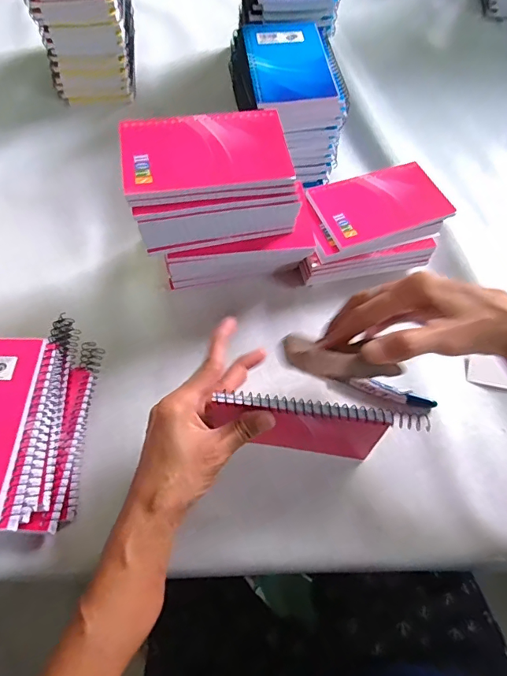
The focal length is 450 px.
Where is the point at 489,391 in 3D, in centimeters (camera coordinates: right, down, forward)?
(22.4, 5.0, 42.9)

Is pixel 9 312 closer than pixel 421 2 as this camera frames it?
Yes

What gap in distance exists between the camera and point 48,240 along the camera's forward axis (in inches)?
19.66

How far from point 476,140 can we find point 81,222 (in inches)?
20.05

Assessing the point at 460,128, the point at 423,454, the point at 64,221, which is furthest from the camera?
the point at 460,128

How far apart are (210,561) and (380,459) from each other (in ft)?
0.540

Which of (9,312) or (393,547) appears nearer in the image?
(393,547)

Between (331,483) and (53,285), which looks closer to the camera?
(331,483)

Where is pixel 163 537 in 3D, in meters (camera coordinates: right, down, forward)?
(-0.061, 0.135, 0.305)

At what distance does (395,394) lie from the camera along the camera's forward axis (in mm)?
413

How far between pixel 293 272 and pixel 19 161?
14.22 inches

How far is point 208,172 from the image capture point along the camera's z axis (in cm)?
35.7

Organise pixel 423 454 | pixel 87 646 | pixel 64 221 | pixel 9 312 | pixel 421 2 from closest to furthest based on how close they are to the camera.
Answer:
pixel 87 646
pixel 423 454
pixel 9 312
pixel 64 221
pixel 421 2

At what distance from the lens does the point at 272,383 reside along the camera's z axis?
0.430 meters

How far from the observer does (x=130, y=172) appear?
0.350 meters

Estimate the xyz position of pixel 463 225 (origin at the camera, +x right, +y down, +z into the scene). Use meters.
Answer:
(0.246, -0.132, 0.530)

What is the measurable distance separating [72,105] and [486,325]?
0.591 m

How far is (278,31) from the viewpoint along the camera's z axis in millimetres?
501

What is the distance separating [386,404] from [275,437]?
0.350 feet

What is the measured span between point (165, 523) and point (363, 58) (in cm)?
67.9

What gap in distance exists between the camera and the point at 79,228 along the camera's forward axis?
50.4cm

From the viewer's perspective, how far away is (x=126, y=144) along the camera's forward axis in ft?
1.181

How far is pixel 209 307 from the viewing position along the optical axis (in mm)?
455
